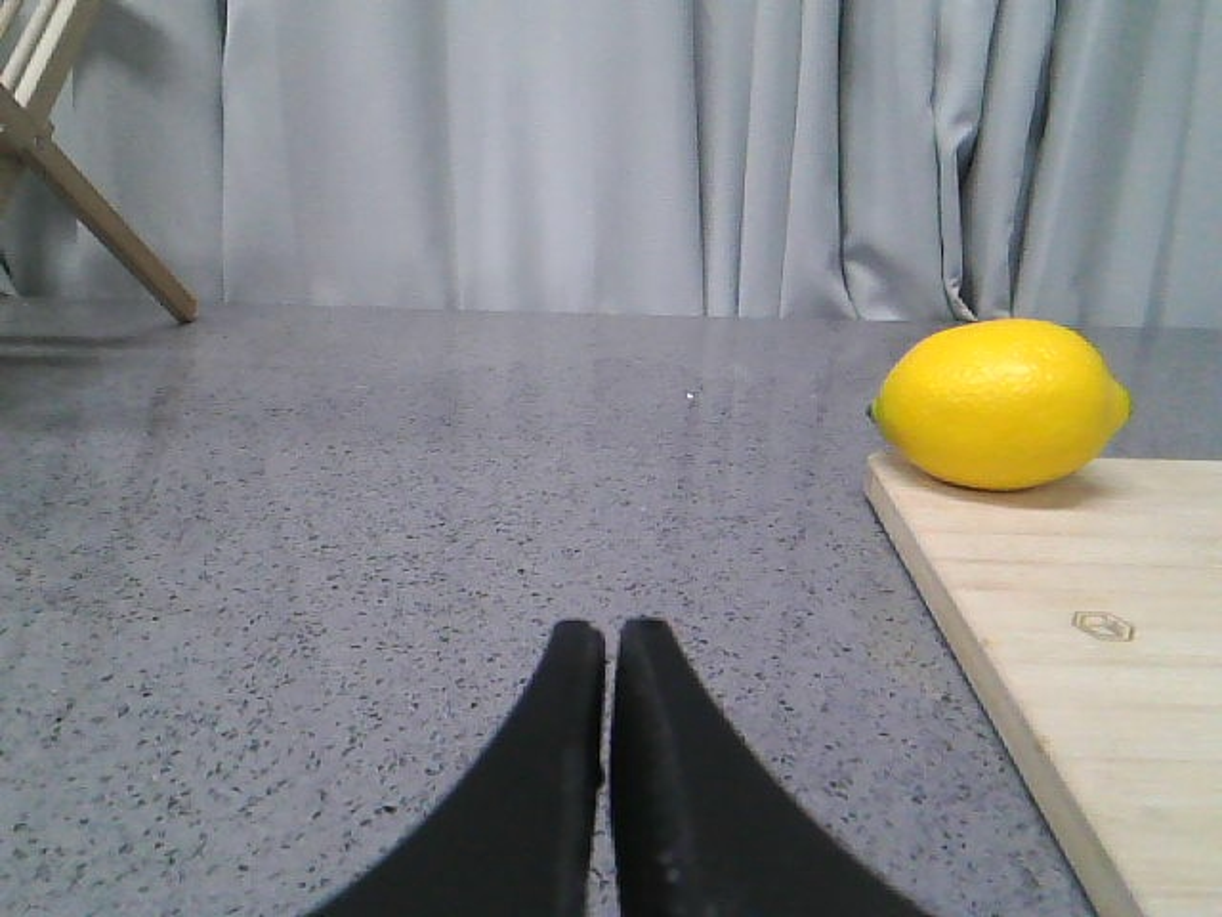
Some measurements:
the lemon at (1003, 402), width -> 7.7 centimeters
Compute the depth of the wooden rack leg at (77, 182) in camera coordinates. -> 54.3 centimeters
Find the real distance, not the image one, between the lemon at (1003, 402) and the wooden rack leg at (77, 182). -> 50.6 centimeters
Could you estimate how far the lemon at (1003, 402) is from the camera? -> 34.4 centimeters
